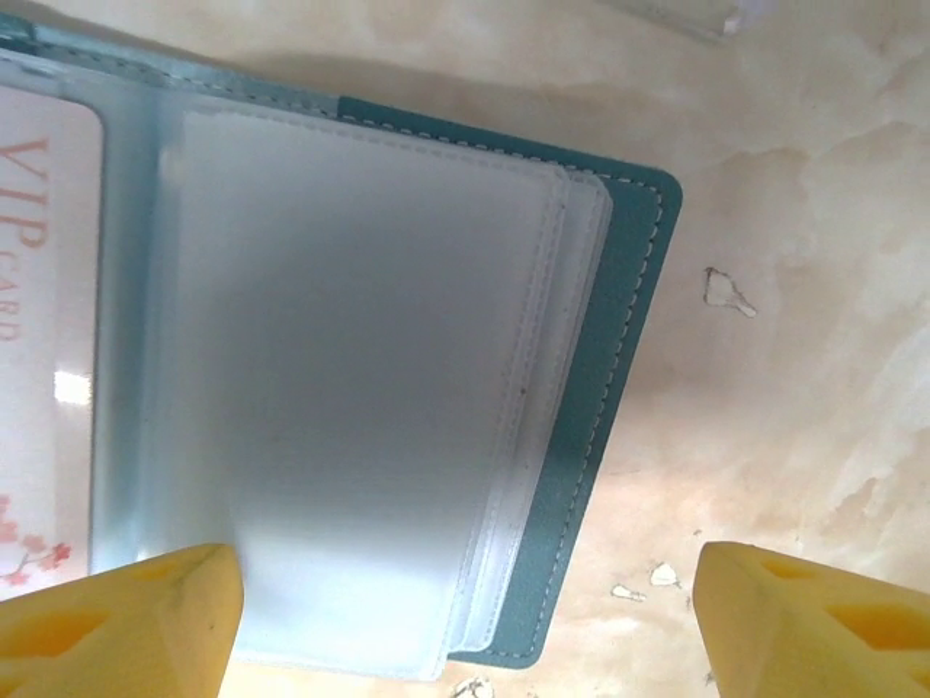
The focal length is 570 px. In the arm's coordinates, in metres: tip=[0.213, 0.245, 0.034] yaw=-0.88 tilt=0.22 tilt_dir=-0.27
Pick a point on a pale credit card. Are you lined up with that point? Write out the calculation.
Pale credit card: pixel (50, 137)
Spot straight below the gripper: (463, 550)
Error right in the picture ~ -0.056 m
Error up in the picture ~ 0.067 m
Picture right, in the arm's axes = (cos(yaw), sin(yaw)) = (cos(-0.88), sin(-0.88)) = (0.637, -0.771)
Picture up, in the arm's axes = (-sin(yaw), cos(yaw)) = (0.771, 0.637)
Move = error right * picture right + error up * picture up = -0.056 * (0.637, -0.771) + 0.067 * (0.771, 0.637) = (0.016, 0.086) m
New position = tip + move = (0.213, 0.245) + (0.016, 0.086) = (0.229, 0.331) m
Distance to move = sqrt(0.016**2 + 0.086**2) = 0.087 m
Lined up (within 0.02 m)? 0.087 >= 0.02, so no
